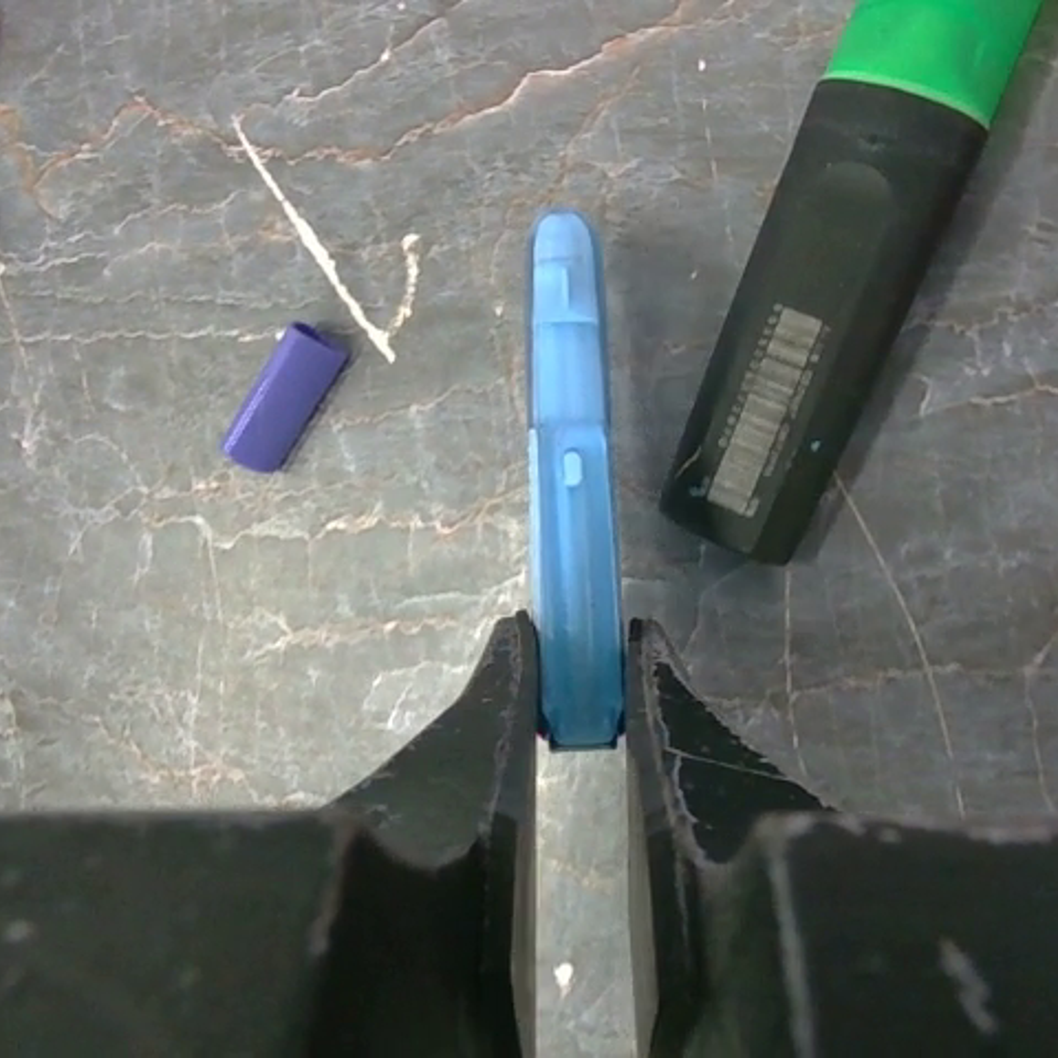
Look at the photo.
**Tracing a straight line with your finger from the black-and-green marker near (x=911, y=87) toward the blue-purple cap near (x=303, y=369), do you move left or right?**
Left

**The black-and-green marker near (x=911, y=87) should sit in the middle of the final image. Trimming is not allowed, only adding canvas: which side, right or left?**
Right

